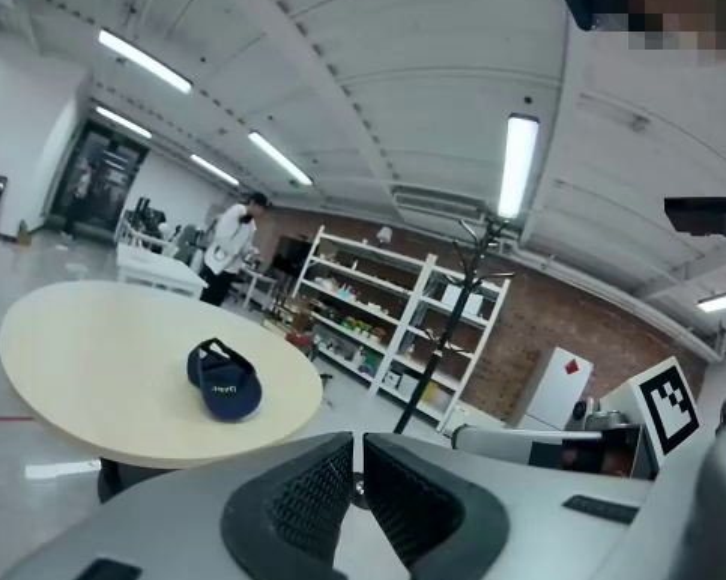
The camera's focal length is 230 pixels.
Give the pixel coordinates of the cap.
=> (x=226, y=380)
For this image, determine the depth of the spot at (x=338, y=418). Use meters. Tell me briefly.
=> Roughly 1.86 m.
Work out whether the spot at (x=459, y=215) or the spot at (x=567, y=388) is the more distant one. Answer in a sentence.
=> The spot at (x=459, y=215), it's more distant.
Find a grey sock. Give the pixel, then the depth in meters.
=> This photo doesn't show any grey sock.
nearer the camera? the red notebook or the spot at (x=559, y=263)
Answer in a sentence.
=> This photo doesn't show any red notebook.
